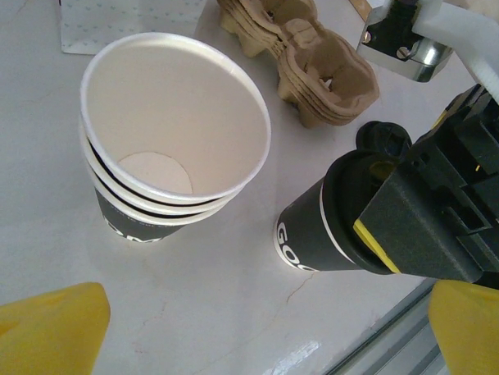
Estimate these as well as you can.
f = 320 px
Input: Which should a helper touch first if told to work through the objects from right to left in this photo, the white bracket near (463, 32) or the thin yellow strip near (370, 239)?
Output: the white bracket
Input: From which side of the photo should a sideways-moving cover start so that the white bracket near (463, 32) stays visible longer than the thin yellow strip near (370, 239), left or right?
Output: left
